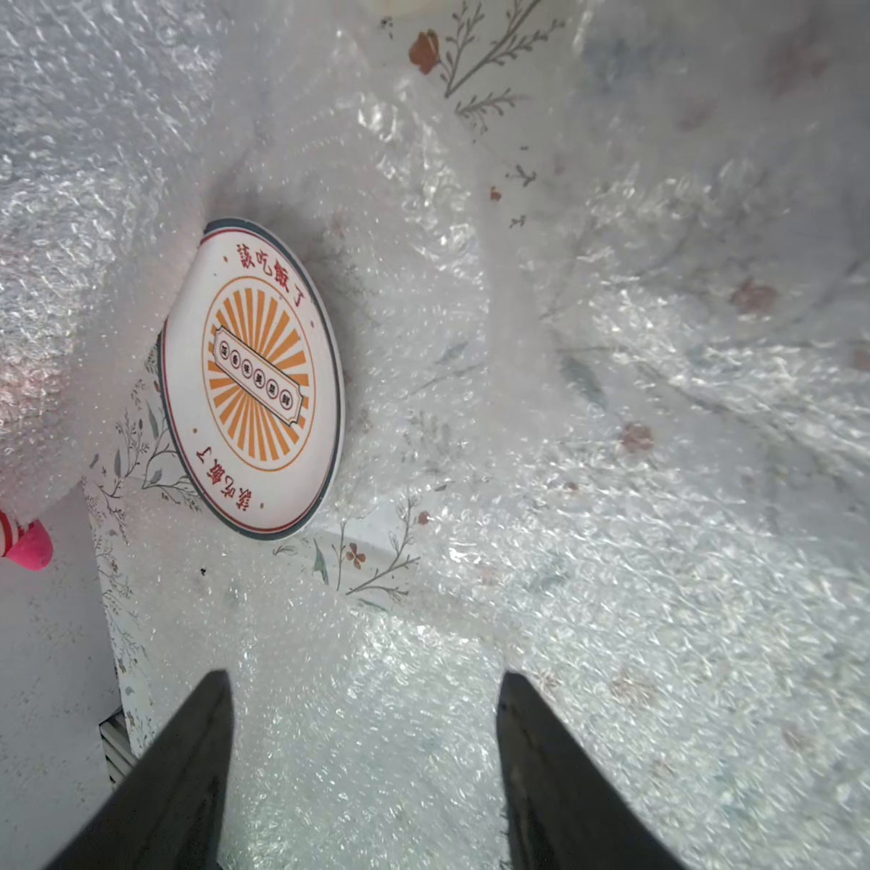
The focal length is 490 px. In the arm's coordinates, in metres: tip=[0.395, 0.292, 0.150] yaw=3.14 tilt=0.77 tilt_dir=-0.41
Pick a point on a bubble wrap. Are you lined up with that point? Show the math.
Bubble wrap: pixel (681, 249)
Spot straight below the gripper: (590, 516)
Offset right in the picture ~ 0.022 m
Offset up in the picture ~ 0.092 m
Picture right, in the arm's axes = (cos(yaw), sin(yaw)) = (cos(3.14), sin(3.14)) = (-1.000, 0.002)
Picture up, in the arm's axes = (-sin(yaw), cos(yaw)) = (-0.002, -1.000)
Move = offset right * picture right + offset up * picture up = 0.022 * (-1.000, 0.002) + 0.092 * (-0.002, -1.000) = (-0.022, -0.092) m
Target = tip + move = (0.395, 0.292) + (-0.022, -0.092) = (0.373, 0.200) m
Distance to move = sqrt((-0.022)**2 + (-0.092)**2) = 0.095 m
Lined up (within 0.02 m)? 0.095 >= 0.02, so no
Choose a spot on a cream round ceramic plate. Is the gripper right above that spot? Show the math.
Cream round ceramic plate: pixel (251, 364)
Spot straight below the gripper: (590, 516)
Offset right in the picture ~ -0.204 m
Offset up in the picture ~ 0.047 m
Picture right, in the arm's axes = (cos(yaw), sin(yaw)) = (cos(3.14), sin(3.14)) = (-1.000, 0.002)
Picture up, in the arm's axes = (-sin(yaw), cos(yaw)) = (-0.002, -1.000)
Move = offset right * picture right + offset up * picture up = -0.204 * (-1.000, 0.002) + 0.047 * (-0.002, -1.000) = (0.204, -0.047) m
Target = tip + move = (0.395, 0.292) + (0.204, -0.047) = (0.599, 0.245) m
Distance to move = sqrt(0.204**2 + (-0.047)**2) = 0.209 m
Lined up (within 0.02 m)? 0.209 >= 0.02, so no
